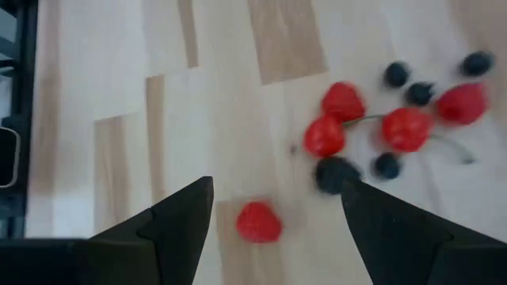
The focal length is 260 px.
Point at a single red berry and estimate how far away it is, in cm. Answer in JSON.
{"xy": [257, 220], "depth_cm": 14.1}
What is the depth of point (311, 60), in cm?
17.7
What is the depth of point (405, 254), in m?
0.07
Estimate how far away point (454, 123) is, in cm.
14.6
